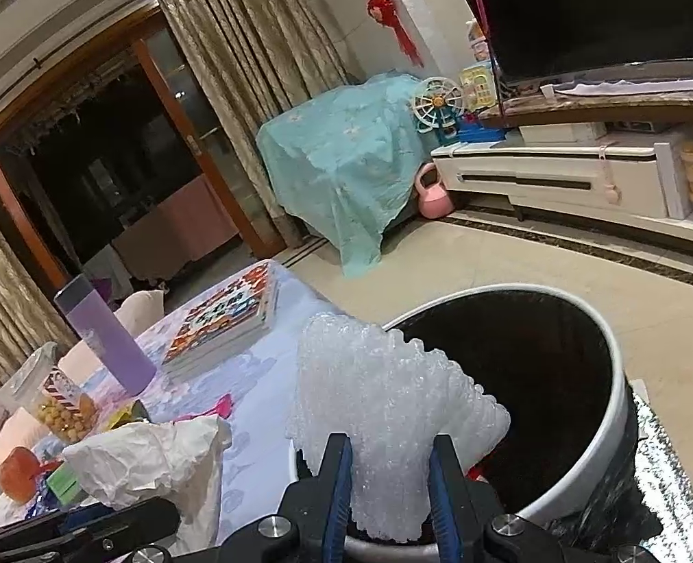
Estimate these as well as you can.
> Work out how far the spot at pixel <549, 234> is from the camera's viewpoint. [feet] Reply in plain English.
Estimated at 4.4 ft.
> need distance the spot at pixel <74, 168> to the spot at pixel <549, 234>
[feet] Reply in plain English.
approx 12.1 ft
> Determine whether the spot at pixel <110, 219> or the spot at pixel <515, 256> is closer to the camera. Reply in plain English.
The spot at pixel <515, 256>, by the look of it.
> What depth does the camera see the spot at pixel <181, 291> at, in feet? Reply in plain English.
It's 11.7 ft away.
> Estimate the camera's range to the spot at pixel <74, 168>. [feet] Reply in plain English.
About 10.2 ft.
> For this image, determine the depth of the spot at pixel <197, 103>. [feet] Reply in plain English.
Approximately 8.7 ft.
